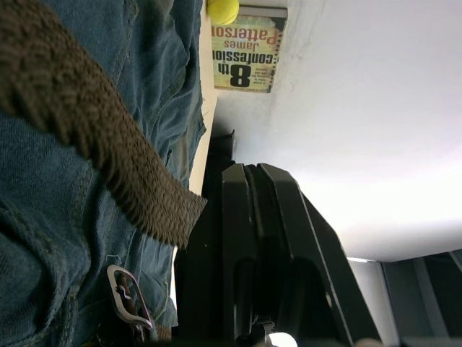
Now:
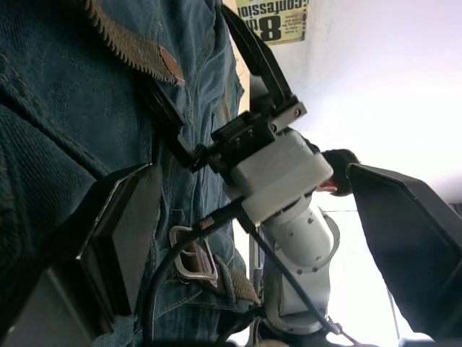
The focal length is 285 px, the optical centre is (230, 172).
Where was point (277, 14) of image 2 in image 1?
[249, 64]
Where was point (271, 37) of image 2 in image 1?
[239, 84]
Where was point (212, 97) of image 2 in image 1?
[172, 133]
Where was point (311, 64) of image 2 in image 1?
[273, 116]
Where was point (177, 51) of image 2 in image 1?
[143, 84]
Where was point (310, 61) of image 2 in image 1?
[272, 112]
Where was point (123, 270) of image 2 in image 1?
on the gripper
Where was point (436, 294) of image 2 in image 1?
on the gripper
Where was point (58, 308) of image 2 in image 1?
on the gripper
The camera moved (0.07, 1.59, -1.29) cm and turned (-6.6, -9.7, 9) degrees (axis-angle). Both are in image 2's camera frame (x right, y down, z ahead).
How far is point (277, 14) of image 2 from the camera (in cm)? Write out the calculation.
Match in image 1: (249, 64)
Lens distortion: small
Without the rotation = (249, 64) rotated by (6.6, 9.7, -9) degrees = (279, 16)
Parallax in x = 279 - 277 = 2 px, too small to triangulate
Depth by eye ≈ 69.7 cm
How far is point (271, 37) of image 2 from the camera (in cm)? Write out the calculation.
Match in image 1: (239, 84)
Lens distortion: small
Without the rotation = (239, 84) rotated by (6.6, 9.7, -9) degrees = (272, 41)
Parallax in y = 41 - 37 = 4 px, too small to triangulate
Depth by eye ≈ 76.7 cm
